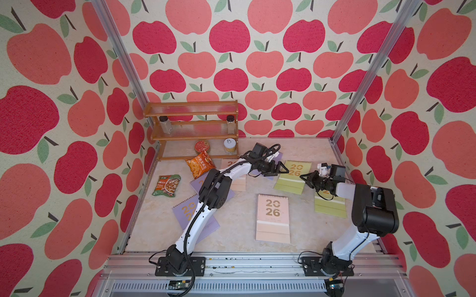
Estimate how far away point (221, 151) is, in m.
1.160
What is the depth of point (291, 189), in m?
0.969
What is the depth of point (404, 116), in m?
0.742
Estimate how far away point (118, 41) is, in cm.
79.0
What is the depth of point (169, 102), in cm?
106.4
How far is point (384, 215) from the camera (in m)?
0.487
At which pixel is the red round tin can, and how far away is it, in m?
(200, 145), 1.135 m
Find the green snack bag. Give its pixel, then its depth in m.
(167, 185), 0.980 m
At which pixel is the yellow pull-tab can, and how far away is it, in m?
(229, 143), 1.117 m
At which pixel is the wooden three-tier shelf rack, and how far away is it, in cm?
(182, 130), 116.9 cm
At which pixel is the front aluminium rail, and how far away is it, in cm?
(381, 279), 75.7 cm
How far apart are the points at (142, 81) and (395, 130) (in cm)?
123.8
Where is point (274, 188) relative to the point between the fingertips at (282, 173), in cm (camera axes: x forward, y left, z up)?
1.5, 4.0, -8.4
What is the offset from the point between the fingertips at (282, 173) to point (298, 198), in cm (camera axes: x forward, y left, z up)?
-2.3, -7.6, -12.8
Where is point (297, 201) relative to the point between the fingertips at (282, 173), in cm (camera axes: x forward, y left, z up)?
-3.6, -7.1, -14.1
